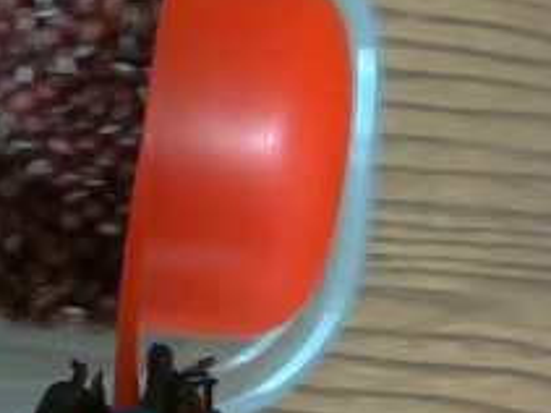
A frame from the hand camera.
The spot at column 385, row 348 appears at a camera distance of 27.9 cm.
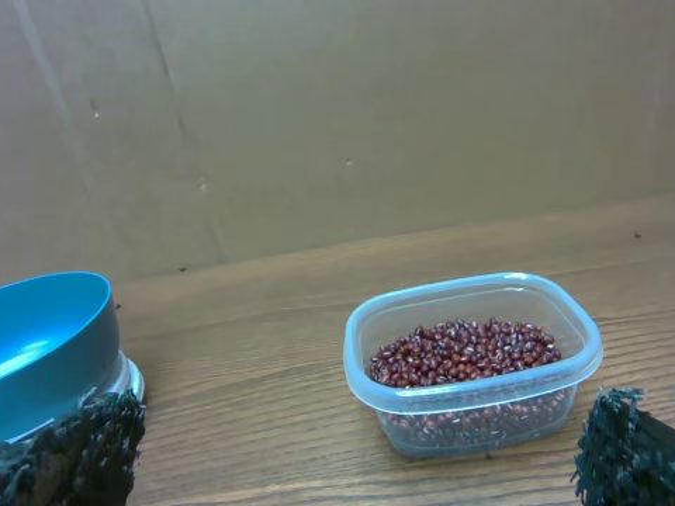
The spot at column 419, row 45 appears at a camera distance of 53.1 cm.
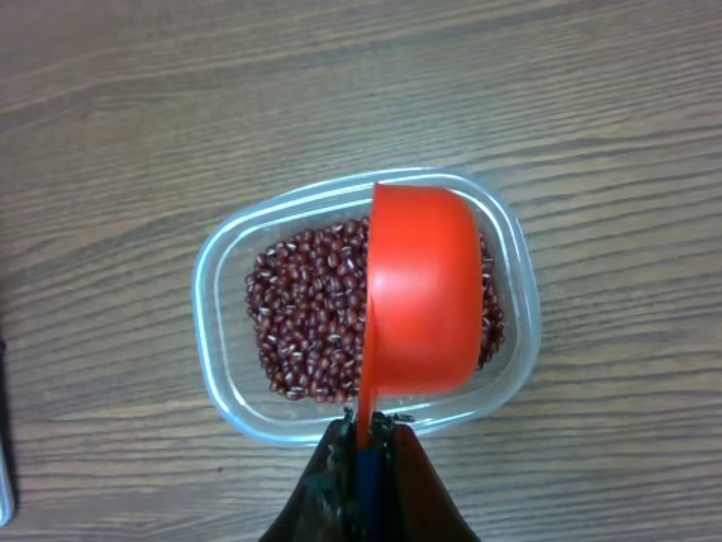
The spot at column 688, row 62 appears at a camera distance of 27.3 cm.
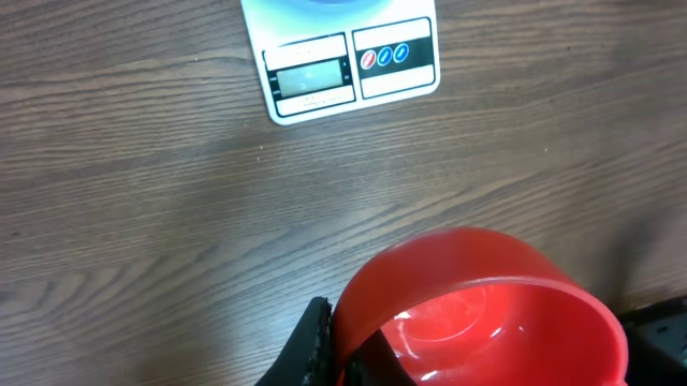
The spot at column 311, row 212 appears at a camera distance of 33.0 cm.
